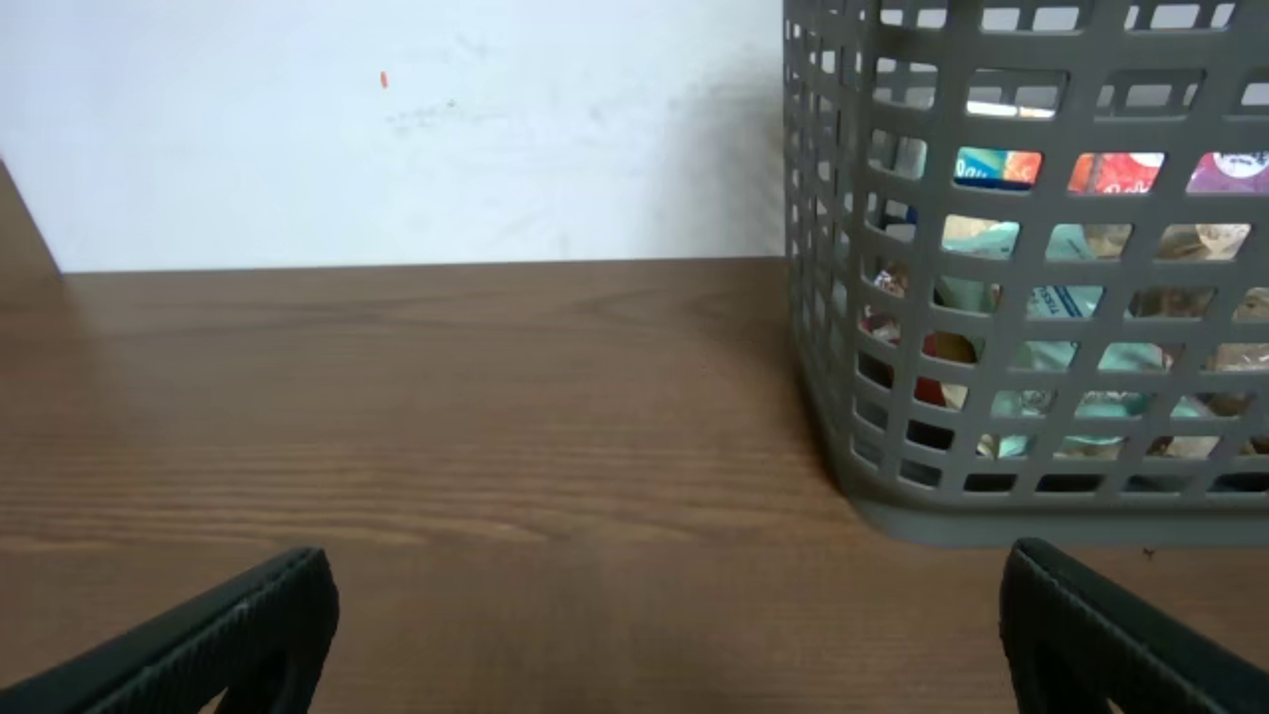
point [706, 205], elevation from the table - 2 inches
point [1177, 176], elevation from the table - 7 inches
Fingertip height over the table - 7 inches
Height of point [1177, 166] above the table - 7 inches
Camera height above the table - 10 inches
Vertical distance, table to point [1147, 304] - 5 inches
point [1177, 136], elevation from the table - 8 inches
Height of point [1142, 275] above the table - 6 inches
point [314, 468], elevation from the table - 0 inches
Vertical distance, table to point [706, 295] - 0 inches
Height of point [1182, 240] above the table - 6 inches
